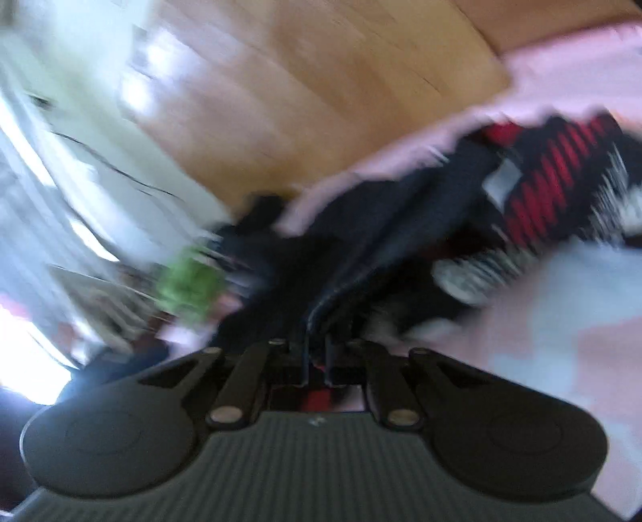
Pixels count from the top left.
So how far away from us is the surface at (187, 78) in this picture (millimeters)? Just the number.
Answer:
478
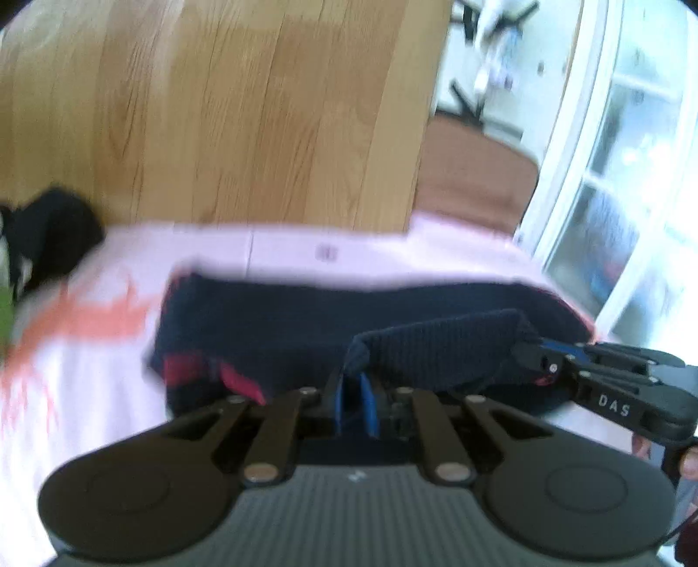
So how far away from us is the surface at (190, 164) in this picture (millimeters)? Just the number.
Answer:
406
